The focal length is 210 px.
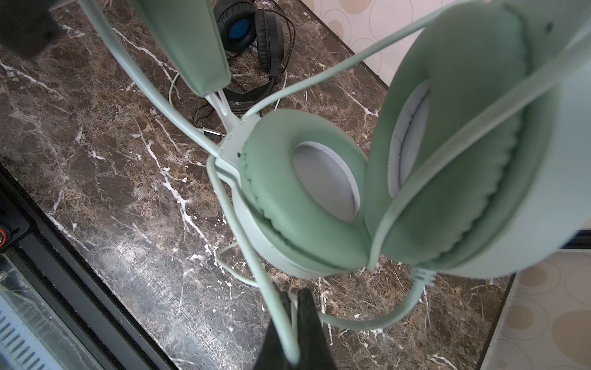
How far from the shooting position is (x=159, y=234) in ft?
1.201

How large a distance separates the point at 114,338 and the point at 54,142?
0.333 m

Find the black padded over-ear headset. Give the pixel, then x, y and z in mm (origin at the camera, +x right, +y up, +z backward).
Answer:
(268,39), at (-53, 269, -415)

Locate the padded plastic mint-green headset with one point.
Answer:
[304, 198]

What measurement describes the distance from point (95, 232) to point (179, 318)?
0.196 meters

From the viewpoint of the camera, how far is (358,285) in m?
0.411

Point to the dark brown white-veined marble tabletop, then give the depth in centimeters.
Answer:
[128,192], 37.3 centimeters

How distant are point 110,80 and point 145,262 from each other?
0.346 m

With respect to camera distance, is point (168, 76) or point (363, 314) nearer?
point (363, 314)

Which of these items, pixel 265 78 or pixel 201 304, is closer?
pixel 201 304

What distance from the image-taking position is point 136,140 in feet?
1.303

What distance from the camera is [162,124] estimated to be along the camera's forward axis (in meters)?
0.415

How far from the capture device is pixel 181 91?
439mm

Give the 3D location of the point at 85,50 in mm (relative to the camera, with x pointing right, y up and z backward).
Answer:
(-427, 252, -421)

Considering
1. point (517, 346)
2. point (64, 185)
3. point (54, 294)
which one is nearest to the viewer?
point (54, 294)

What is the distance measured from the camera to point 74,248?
0.342 m

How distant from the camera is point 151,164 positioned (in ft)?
1.285

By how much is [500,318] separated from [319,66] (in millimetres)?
730

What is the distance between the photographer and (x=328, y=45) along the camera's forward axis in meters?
0.552

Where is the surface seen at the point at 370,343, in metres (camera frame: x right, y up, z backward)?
(0.141, -0.282, -0.389)
